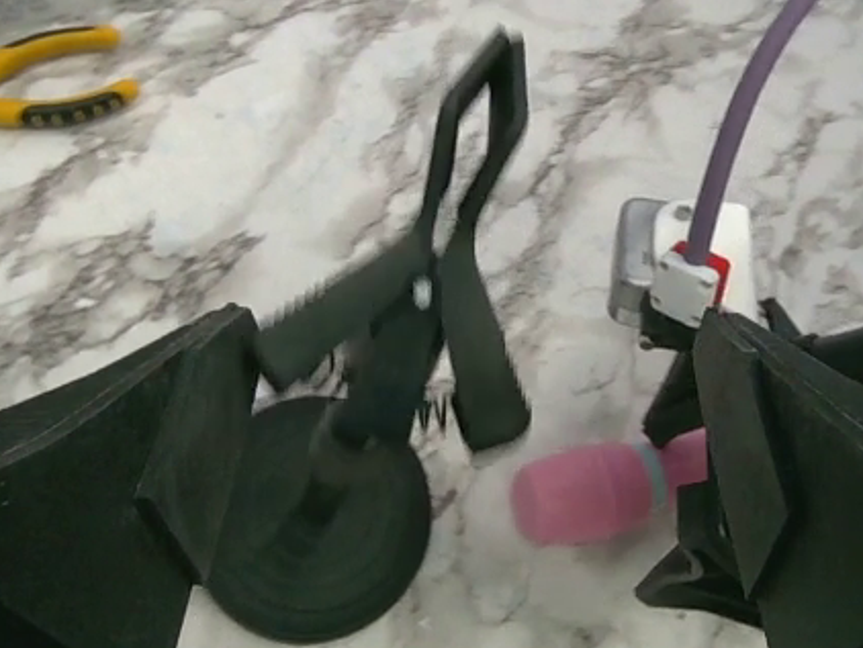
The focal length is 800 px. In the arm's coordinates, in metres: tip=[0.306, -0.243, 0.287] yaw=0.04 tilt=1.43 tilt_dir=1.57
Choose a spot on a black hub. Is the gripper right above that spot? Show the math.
Black hub: at (297, 579)
Where the gripper would land: (347, 559)
Error right in the image: about -0.020 m
Error up in the image: about -0.009 m
Image right, in the arm's axes = (cos(yaw), sin(yaw)) = (cos(0.04), sin(0.04)) = (0.999, 0.040)
Image up, in the arm's axes = (-sin(yaw), cos(yaw)) = (-0.040, 0.999)
Move = error right * image right + error up * image up = -0.020 * (0.999, 0.040) + (-0.009) * (-0.040, 0.999) = (-0.020, -0.010) m
New position = tip + move = (0.306, -0.243) + (-0.020, -0.010) = (0.286, -0.253) m
Distance to move = sqrt((-0.020)^2 + (-0.010)^2) = 0.022 m
Lined up (within 0.02 m)? 0.022 >= 0.02, so no
